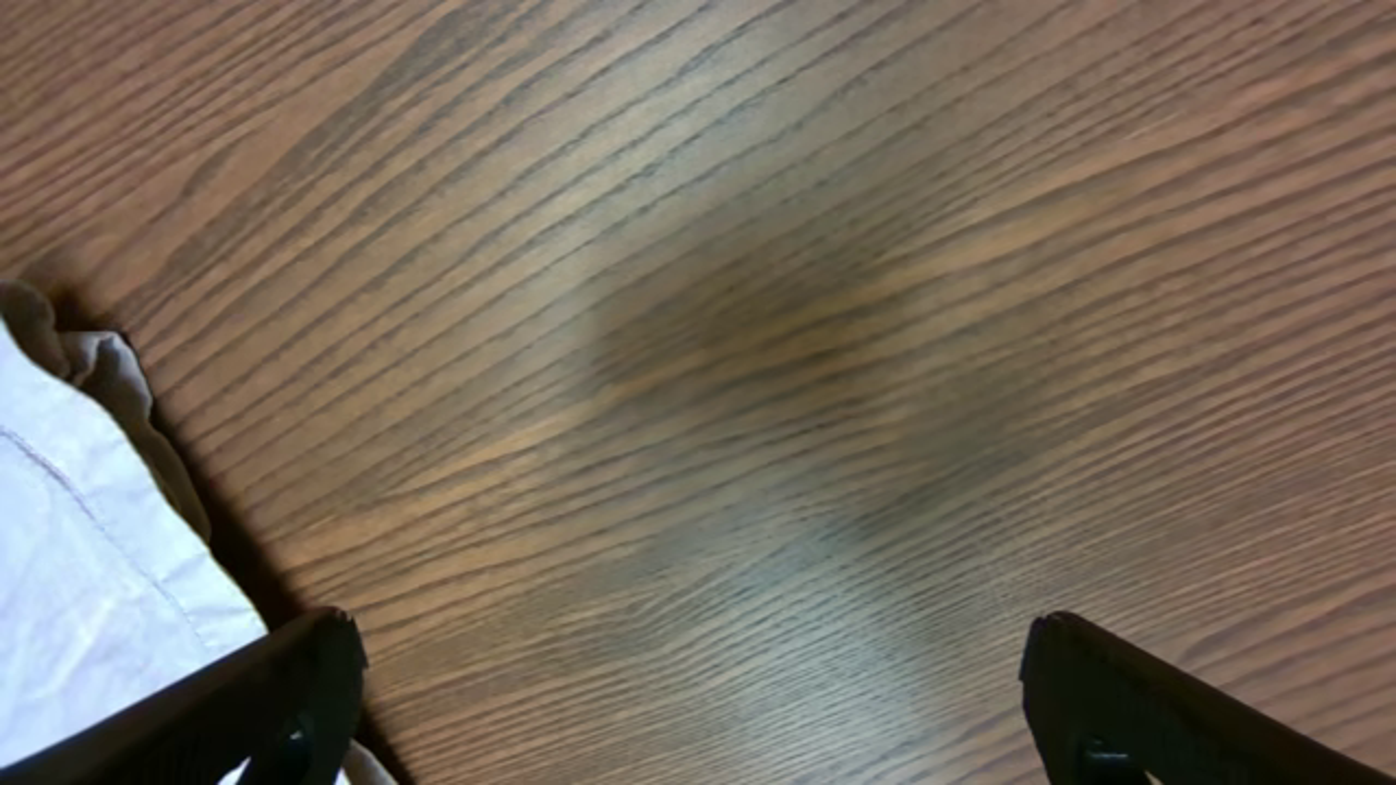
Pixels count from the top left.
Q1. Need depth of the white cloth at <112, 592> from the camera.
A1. In this image, the depth of the white cloth at <112, 592> is roughly 26 cm.

